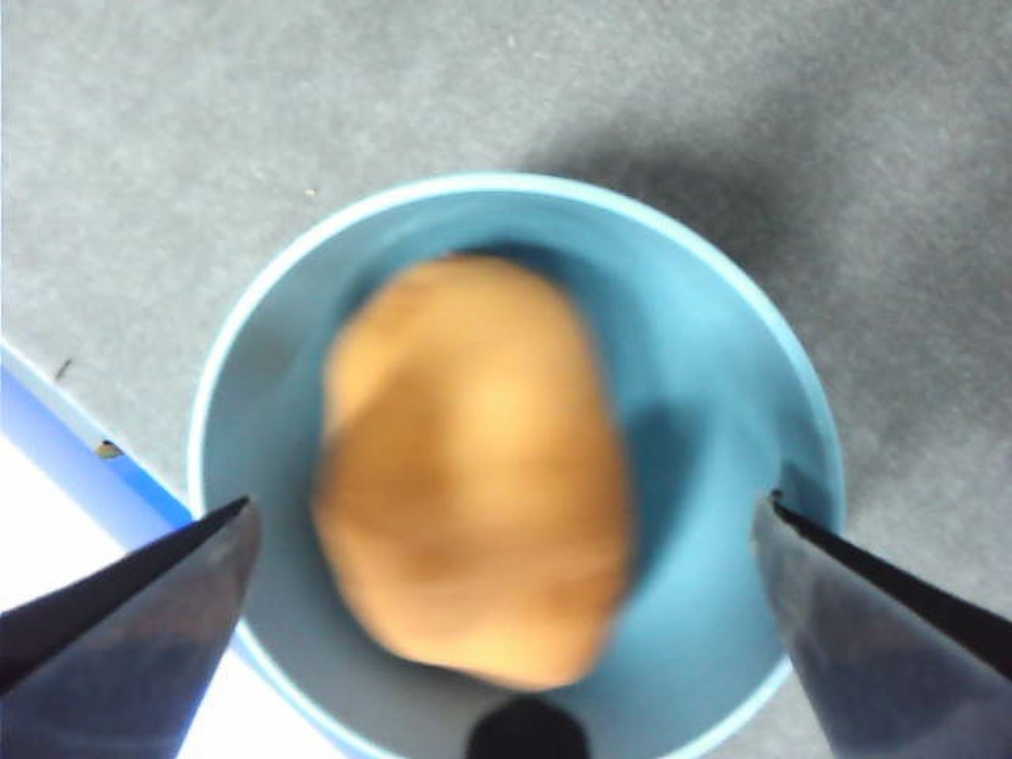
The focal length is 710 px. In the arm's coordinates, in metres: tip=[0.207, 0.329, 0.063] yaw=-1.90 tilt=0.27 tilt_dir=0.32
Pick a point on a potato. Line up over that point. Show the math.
Potato: pixel (472, 514)
Going straight down, the gripper lands at: (518, 514)
Offset right in the image ≈ -0.009 m
Offset up in the image ≈ 0.000 m
Image right, in the arm's axes = (cos(yaw), sin(yaw)) = (cos(-1.90), sin(-1.90)) = (-0.323, -0.946)
Image up, in the arm's axes = (-sin(yaw), cos(yaw)) = (0.946, -0.323)
Move = offset right × image right + offset up × image up = -0.009 × (-0.323, -0.946) + 0.000 × (0.946, -0.323) = (0.003, 0.009) m
New position = tip + move = (0.207, 0.329) + (0.003, 0.009) = (0.210, 0.338) m
Length of the move = √(0.003² + 0.009²) = 0.009 m
Lined up to begin with (within 0.02 m)? 0.009 < 0.02, so yes
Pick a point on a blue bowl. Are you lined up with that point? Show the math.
Blue bowl: pixel (718, 402)
Going straight down, the gripper lands at: (518, 514)
Offset right in the image ≈ 0.039 m
Offset up in the image ≈ 0.016 m
Image right, in the arm's axes = (cos(yaw), sin(yaw)) = (cos(-1.90), sin(-1.90)) = (-0.323, -0.946)
Image up, in the arm's axes = (-sin(yaw), cos(yaw)) = (0.946, -0.323)
Move = offset right × image right + offset up × image up = 0.039 × (-0.323, -0.946) + 0.016 × (0.946, -0.323) = (0.003, -0.042) m
New position = tip + move = (0.207, 0.329) + (0.003, -0.042) = (0.210, 0.287) m
Length of the move = √(0.003² + (-0.042)²) = 0.042 m
Lined up (within 0.02 m)? 0.042 ≥ 0.02, so no
